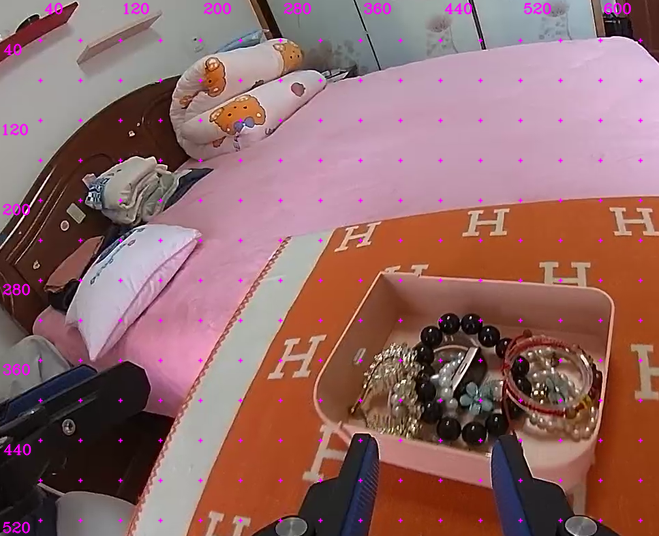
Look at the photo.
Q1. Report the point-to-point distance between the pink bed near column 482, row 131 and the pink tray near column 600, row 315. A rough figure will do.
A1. 92 cm.

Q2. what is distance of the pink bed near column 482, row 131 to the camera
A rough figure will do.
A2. 106 cm.

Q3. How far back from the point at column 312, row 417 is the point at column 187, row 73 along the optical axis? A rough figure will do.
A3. 166 cm.

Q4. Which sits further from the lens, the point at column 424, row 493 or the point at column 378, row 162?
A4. The point at column 378, row 162.

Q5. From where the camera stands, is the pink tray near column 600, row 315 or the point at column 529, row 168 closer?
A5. The pink tray near column 600, row 315.

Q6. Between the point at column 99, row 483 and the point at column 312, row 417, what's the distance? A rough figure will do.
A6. 144 cm.

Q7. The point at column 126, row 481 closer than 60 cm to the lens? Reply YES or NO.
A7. NO.

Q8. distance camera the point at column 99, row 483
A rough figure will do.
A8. 128 cm.

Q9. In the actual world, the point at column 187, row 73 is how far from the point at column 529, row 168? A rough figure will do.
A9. 191 cm.

